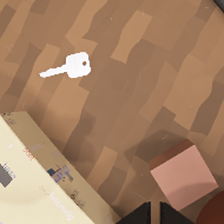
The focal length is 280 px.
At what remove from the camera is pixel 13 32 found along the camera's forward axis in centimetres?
23.6

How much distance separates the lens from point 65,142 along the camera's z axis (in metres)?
0.233

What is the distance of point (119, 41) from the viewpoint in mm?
225

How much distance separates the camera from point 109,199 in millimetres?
230

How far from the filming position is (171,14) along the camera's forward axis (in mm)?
219

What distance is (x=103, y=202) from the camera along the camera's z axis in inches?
8.84

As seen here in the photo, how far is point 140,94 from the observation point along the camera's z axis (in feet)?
0.735
